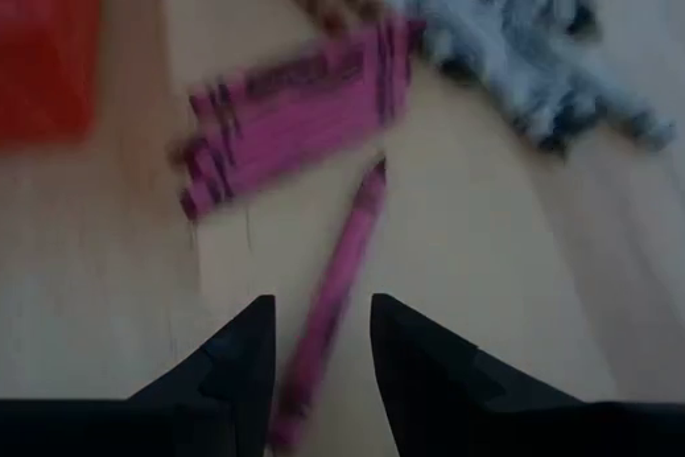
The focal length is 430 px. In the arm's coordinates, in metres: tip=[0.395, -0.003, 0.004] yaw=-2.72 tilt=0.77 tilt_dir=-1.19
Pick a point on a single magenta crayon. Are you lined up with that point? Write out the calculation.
Single magenta crayon: at (338, 291)
Spot straight below the gripper: (322, 320)
Offset right in the image ≈ 0.005 m
Offset up in the image ≈ 0.009 m
Image right, in the arm's axes = (cos(yaw), sin(yaw)) = (cos(-2.72), sin(-2.72)) = (-0.912, -0.409)
Image up, in the arm's axes = (-sin(yaw), cos(yaw)) = (0.409, -0.912)
Move = offset right × image right + offset up × image up = 0.005 × (-0.912, -0.409) + 0.009 × (0.409, -0.912) = (-0.001, -0.010) m
Target = tip + move = (0.395, -0.003) + (-0.001, -0.010) = (0.394, -0.013) m
Length of the move = √((-0.001)² + (-0.010)²) = 0.010 m
Lined up (within 0.02 m)? 0.010 < 0.02, so yes
